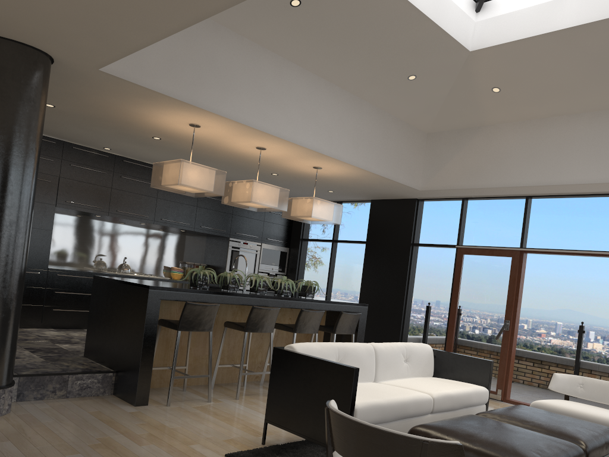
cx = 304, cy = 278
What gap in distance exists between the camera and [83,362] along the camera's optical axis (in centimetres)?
515

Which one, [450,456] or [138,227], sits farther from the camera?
[138,227]

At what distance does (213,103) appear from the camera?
4.93 m

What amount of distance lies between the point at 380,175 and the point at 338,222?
827mm

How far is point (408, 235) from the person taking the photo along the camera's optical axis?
8.13m

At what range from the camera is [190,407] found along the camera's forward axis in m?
4.78

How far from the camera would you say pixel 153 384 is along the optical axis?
5.36 metres

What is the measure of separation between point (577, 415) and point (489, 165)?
342 centimetres

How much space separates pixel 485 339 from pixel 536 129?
2766 millimetres

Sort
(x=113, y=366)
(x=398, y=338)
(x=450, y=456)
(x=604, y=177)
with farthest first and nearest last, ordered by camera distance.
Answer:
1. (x=398, y=338)
2. (x=604, y=177)
3. (x=113, y=366)
4. (x=450, y=456)

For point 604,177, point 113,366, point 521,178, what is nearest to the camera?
point 113,366

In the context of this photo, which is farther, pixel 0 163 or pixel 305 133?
pixel 305 133

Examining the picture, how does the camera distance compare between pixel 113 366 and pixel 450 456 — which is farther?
pixel 113 366

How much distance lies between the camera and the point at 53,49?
385cm

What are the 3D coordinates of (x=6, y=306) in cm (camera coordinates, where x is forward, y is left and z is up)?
(387, 220, -20)

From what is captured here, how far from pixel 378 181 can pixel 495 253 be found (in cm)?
186

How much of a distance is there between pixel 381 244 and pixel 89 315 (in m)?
4.71

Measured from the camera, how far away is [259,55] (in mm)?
5248

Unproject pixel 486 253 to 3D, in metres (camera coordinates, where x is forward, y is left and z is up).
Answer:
(7.21, -2.50, 0.34)

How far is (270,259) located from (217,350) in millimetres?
3964

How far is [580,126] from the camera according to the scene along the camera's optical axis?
19.7 ft

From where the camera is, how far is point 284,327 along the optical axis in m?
5.97

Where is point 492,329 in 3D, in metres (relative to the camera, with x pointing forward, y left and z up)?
(7.08, -2.54, -0.68)
